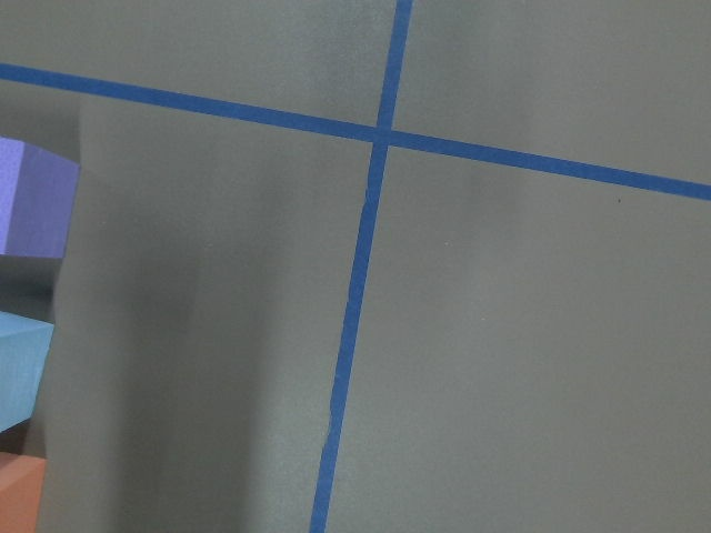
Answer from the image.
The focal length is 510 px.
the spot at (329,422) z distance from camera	13.2 inches
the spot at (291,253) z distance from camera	13.1 inches
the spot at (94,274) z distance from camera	12.8 inches
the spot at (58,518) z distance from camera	12.8 inches
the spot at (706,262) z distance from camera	13.7 inches
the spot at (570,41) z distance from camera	13.5 inches
